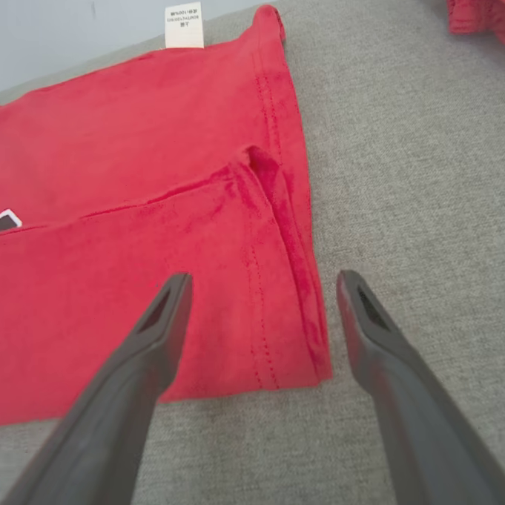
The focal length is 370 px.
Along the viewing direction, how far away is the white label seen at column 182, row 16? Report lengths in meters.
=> Looks like 0.243 meters.
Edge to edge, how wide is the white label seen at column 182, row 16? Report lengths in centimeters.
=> 2.5 centimeters wide.
